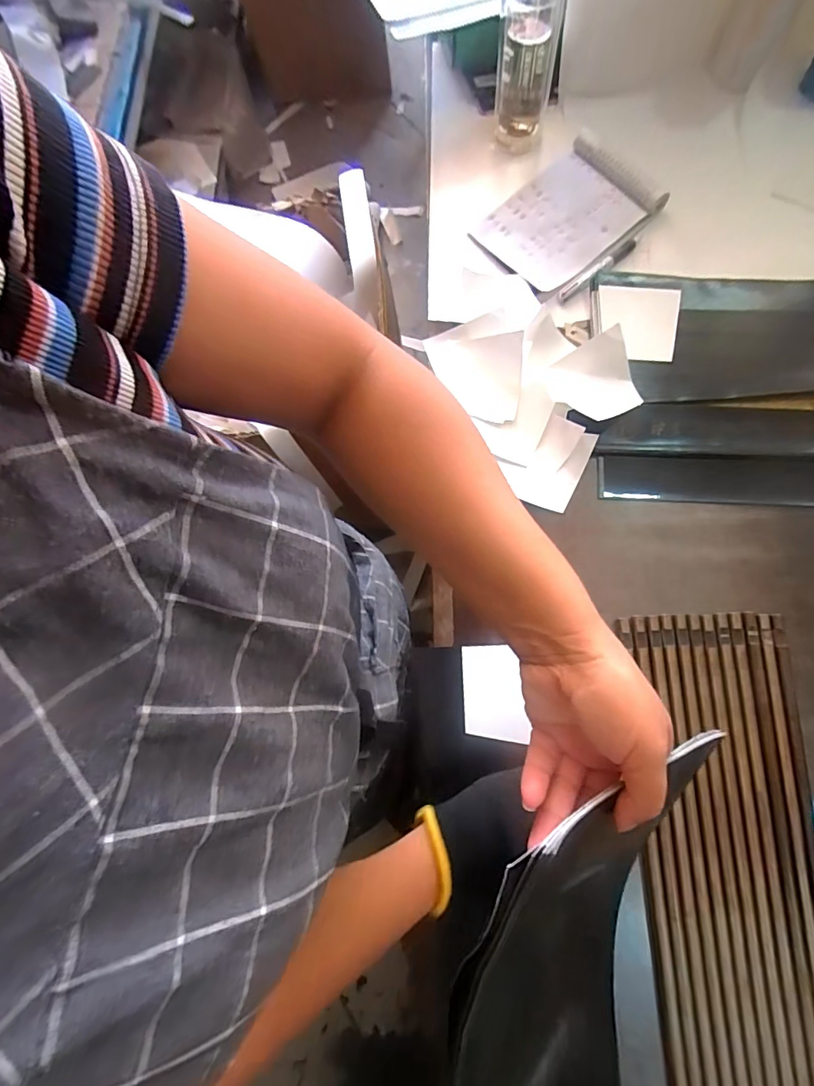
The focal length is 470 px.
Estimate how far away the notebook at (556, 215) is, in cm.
61.4
